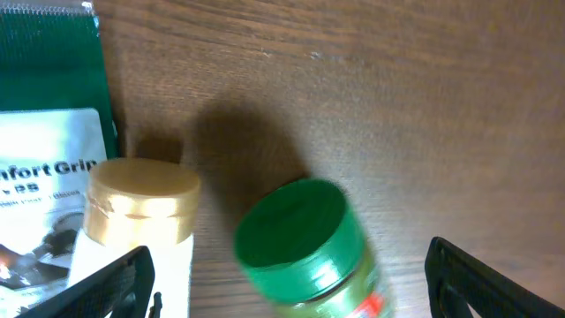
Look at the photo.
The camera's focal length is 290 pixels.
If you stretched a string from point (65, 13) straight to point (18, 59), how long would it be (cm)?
2.8 cm or so.
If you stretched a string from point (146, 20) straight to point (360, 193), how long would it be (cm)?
16.3 cm or so.
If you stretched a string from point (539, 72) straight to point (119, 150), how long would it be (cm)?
29.4 cm or so.
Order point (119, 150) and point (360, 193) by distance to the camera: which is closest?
Point (119, 150), I think.
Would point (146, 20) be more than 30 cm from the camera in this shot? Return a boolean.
False
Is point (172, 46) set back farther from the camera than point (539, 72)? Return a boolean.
False
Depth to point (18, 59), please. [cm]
12.1 cm, roughly.
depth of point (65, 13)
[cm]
Looks like 12.3 cm.
